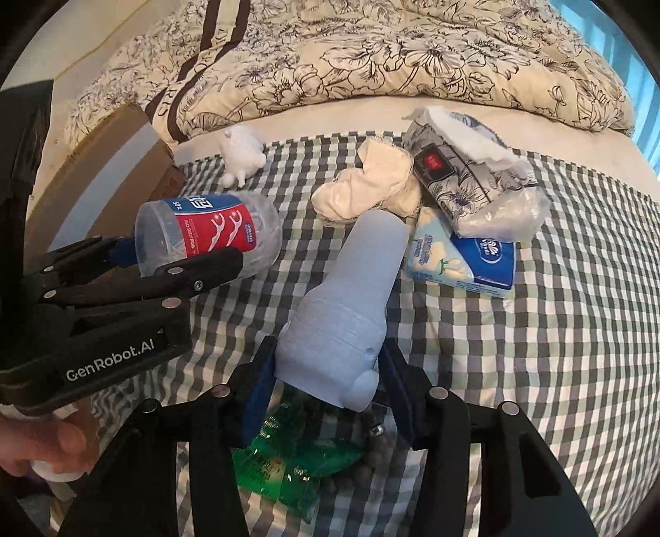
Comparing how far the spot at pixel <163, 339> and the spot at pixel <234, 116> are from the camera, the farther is the spot at pixel <234, 116>.
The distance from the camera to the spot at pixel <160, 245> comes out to 11 cm.
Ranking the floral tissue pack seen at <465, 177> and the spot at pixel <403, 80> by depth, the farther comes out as the spot at pixel <403, 80>.
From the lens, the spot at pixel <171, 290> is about 9 cm away.
